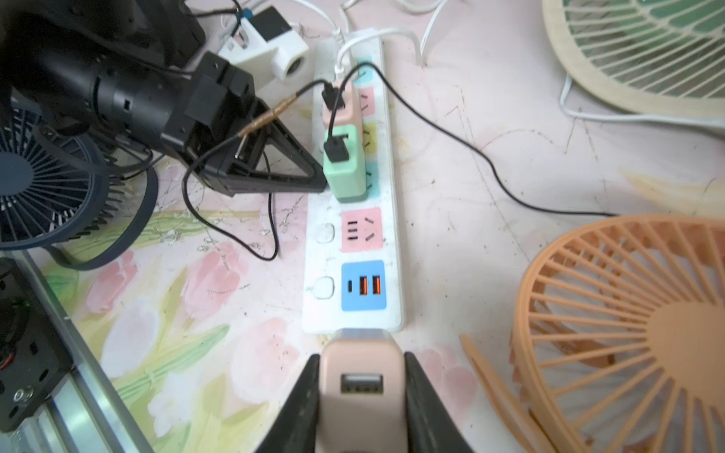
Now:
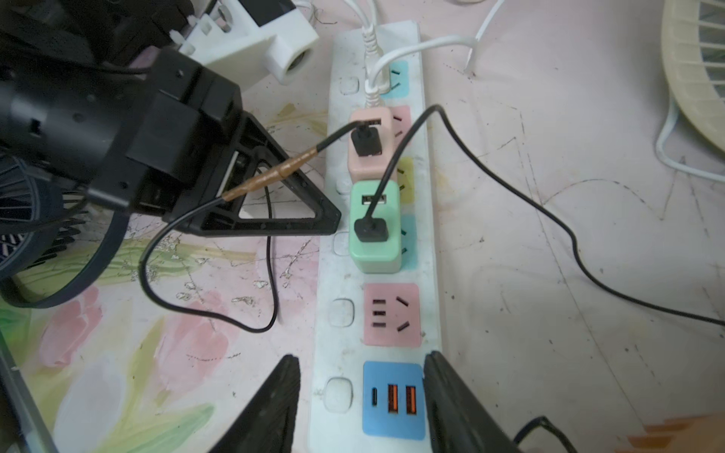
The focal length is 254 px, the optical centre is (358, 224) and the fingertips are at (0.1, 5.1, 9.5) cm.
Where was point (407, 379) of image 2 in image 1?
[373, 271]
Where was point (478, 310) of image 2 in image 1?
[432, 231]
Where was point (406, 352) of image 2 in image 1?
[373, 253]
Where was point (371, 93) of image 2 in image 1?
[339, 73]
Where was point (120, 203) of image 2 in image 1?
[179, 143]
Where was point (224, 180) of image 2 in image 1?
[241, 144]
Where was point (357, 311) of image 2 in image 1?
[336, 230]
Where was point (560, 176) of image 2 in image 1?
[490, 130]
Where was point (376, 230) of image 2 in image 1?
[339, 148]
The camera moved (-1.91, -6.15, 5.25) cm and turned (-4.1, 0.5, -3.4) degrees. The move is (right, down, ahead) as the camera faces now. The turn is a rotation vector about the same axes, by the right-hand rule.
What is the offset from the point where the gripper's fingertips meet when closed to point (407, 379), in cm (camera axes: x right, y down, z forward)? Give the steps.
In image 1: (373, 271)
Lens distortion: small
With the camera's turn undone = (373, 271) rotated by (4.1, -0.5, 3.4) degrees = (368, 253)
Disparity in y = 253 - 379 = -126 px
Pixels from centre = 253 - 224 = 29 px
Depth = (focal length × move down - pixels from centre × move ahead) / disparity = (254 × (-6.15) - 29 × 5.25) / (-126) = (-1562.1 - 152.25) / (-126) = -1714.35 / (-126) = 13.6 cm
Right of the camera ≈ 2.6 cm
Down from the camera ≈ 7.7 cm
Offset = (right, down, depth) - fingertips = (2.6, 7.7, 13.6) - (0.1, 5.1, 9.5) = (2.5, 2.6, 4.1) cm
If I closed now, would that point be between the fingertips? no
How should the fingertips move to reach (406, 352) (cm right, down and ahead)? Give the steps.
In image 1: (373, 253)
Lens distortion: small
With the camera's turn undone = (373, 253) rotated by (4.1, -0.5, 3.4) degrees = (370, 235)
Disparity in y = 235 - 352 = -117 px
Pixels from centre = 235 - 224 = 11 px
Depth = (focal length × move down - pixels from centre × move ahead) / disparity = (254 × (-6.15) - 11 × 5.25) / (-117) = (-1562.1 - 57.75) / (-117) = -1619.85 / (-117) = 13.8 cm
Right of the camera ≈ 2.6 cm
Down from the camera ≈ 6.5 cm
Offset = (right, down, depth) - fingertips = (2.6, 6.5, 13.8) - (0.1, 5.1, 9.5) = (2.5, 1.4, 4.3) cm
If I closed now, would that point be between the fingertips? no
